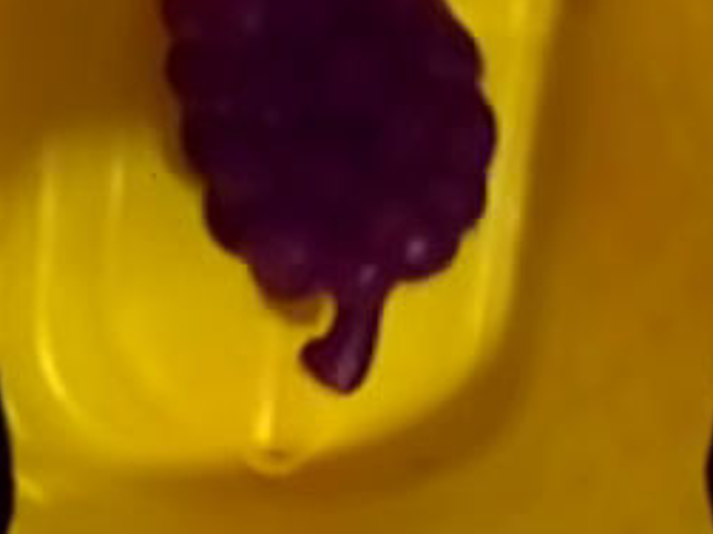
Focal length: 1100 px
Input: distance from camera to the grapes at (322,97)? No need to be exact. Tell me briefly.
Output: Estimated at 9in.
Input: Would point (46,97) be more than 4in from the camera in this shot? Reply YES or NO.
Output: YES
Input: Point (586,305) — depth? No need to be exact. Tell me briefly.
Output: About 10in.
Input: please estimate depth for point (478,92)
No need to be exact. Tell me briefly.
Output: It's roughly 10in from the lens.
